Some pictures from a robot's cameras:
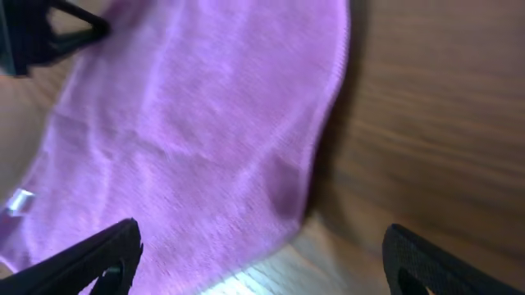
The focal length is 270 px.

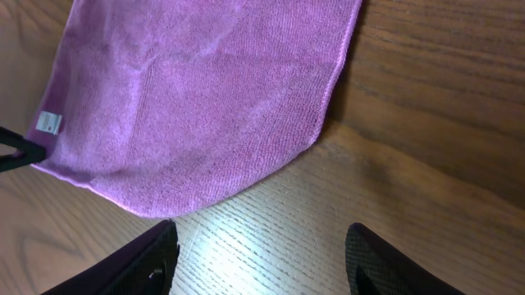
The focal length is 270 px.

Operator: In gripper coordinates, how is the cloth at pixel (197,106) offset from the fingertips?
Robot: left: 2.0 inches, up: 0.4 inches and forward: 5.4 inches
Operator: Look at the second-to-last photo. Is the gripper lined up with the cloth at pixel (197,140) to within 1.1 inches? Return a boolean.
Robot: false
